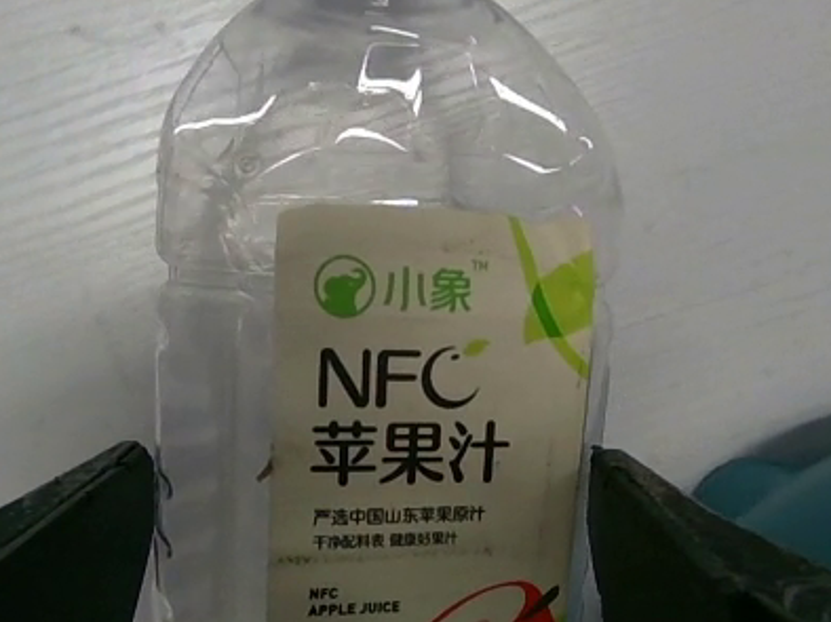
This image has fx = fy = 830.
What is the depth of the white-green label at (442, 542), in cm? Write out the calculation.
Physical size: about 4.8 cm
Opposite edges: (270, 536), (570, 547)
Size in the image = sqrt((570 - 270)^2 + (547 - 536)^2) = 300 px
Distance from the camera = focal length * physical size / size in the image = 830 * 4.8 / 300 = 13.3 cm
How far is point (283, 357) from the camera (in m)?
0.12
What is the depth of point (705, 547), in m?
0.10
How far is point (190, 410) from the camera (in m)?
0.14
